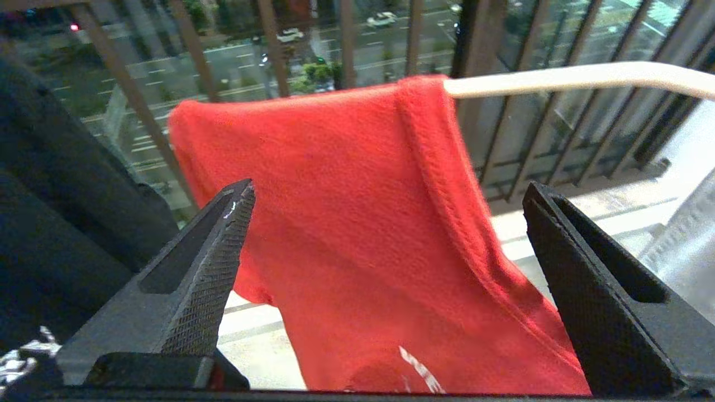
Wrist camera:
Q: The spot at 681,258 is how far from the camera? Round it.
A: 71 cm
